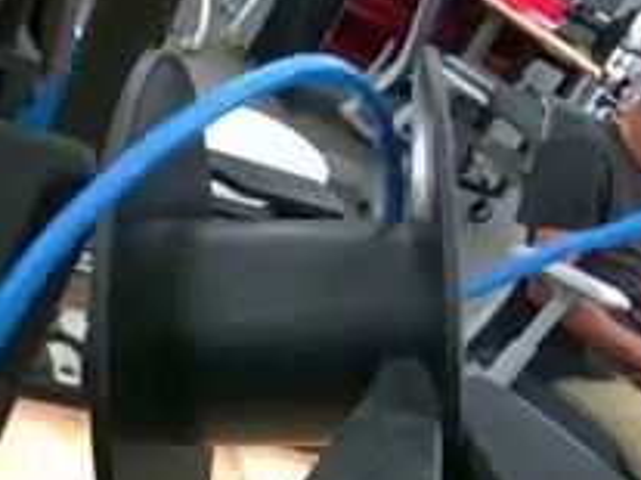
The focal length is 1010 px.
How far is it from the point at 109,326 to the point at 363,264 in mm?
31

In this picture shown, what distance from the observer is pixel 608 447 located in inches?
76.27

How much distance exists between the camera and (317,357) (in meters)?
0.119

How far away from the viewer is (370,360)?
117 mm

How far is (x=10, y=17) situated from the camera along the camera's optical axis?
0.176 meters

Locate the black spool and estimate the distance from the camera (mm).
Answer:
(252,348), 121 mm

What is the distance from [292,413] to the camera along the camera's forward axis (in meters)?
0.121

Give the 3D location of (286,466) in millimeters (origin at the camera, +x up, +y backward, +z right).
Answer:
(-180, -800, -26)

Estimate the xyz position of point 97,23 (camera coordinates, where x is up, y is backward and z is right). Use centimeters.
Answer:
(11.9, -55.5, -12.2)

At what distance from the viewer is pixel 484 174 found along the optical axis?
14.564 ft

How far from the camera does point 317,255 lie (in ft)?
0.400

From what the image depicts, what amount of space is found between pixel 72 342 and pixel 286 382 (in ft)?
2.079

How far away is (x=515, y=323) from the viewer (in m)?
2.058
